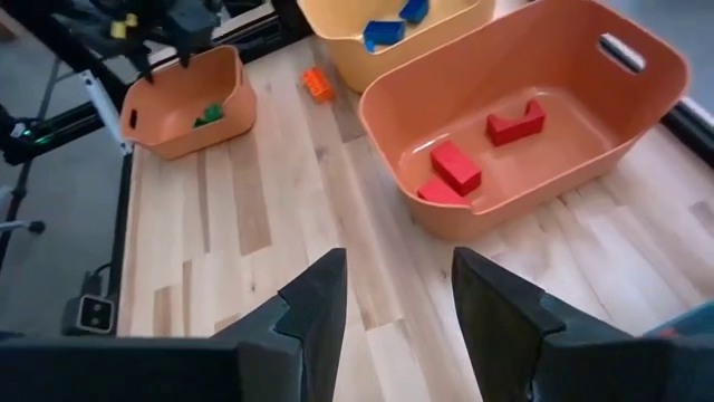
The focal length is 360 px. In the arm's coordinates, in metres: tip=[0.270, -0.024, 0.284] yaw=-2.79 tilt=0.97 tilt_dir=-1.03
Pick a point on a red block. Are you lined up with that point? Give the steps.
Red block: pixel (457, 169)
Spot straight below the gripper: (452, 386)
Gap right in the image ≈ 0.039 m
Gap up in the image ≈ 0.219 m
Image right, in the arm's axes = (cos(yaw), sin(yaw)) = (cos(-2.79), sin(-2.79)) = (-0.939, -0.344)
Image up, in the arm's axes = (-sin(yaw), cos(yaw)) = (0.344, -0.939)
Move = gap right · image right + gap up · image up = 0.039 · (-0.939, -0.344) + 0.219 · (0.344, -0.939) = (0.039, -0.219) m
Target = tip + move = (0.270, -0.024) + (0.039, -0.219) = (0.309, -0.243) m
Length of the move = √(0.039² + (-0.219)²) = 0.222 m
Lined up (within 0.02 m)? 0.222 ≥ 0.02, so no
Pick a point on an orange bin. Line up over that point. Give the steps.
Orange bin: pixel (529, 57)
Spot straight below the gripper: (452, 386)
Gap right in the image ≈ 0.146 m
Gap up in the image ≈ 0.349 m
Image right, in the arm's axes = (cos(yaw), sin(yaw)) = (cos(-2.79), sin(-2.79)) = (-0.939, -0.344)
Image up, in the arm's axes = (-sin(yaw), cos(yaw)) = (0.344, -0.939)
Move = gap right · image right + gap up · image up = 0.146 · (-0.939, -0.344) + 0.349 · (0.344, -0.939) = (-0.017, -0.378) m
Target = tip + move = (0.270, -0.024) + (-0.017, -0.378) = (0.253, -0.402) m
Length of the move = √((-0.017)² + (-0.378)²) = 0.378 m
Lined up to begin with (within 0.02 m)? 0.378 ≥ 0.02, so no
